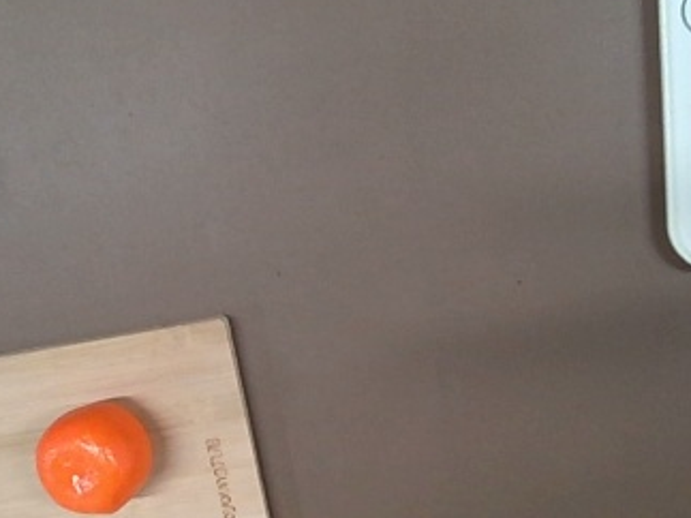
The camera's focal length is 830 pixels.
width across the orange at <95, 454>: 7.4 cm
